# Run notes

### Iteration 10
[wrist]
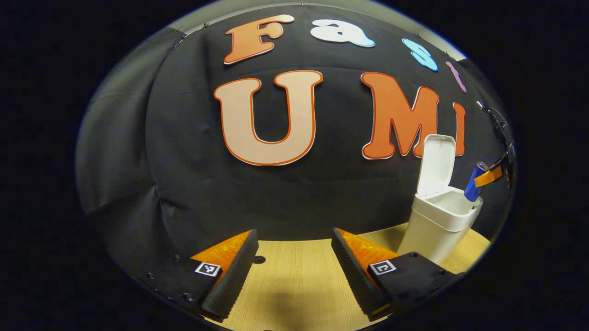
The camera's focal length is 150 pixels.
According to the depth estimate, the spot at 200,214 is 40.8 cm from the camera.
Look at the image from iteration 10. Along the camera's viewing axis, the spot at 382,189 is 44.7 cm out.

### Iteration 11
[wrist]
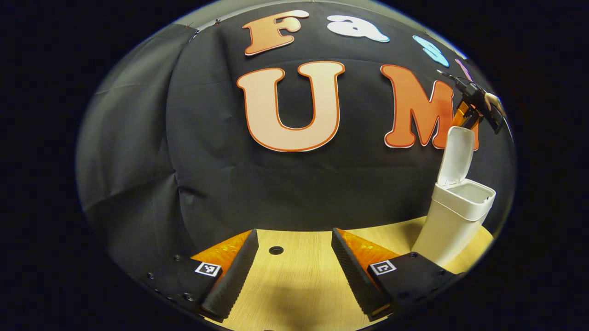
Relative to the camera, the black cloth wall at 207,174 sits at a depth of 42.1 cm.
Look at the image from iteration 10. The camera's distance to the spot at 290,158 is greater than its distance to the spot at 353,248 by 32.1 cm.
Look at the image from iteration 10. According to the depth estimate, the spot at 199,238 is 39.1 cm from the camera.
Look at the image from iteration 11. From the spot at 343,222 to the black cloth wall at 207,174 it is 51.4 cm.
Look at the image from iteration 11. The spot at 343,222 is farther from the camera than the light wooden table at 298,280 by 16.1 cm.
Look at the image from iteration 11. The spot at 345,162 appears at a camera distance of 41.6 cm.
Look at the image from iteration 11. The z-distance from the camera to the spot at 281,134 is 41.3 cm.
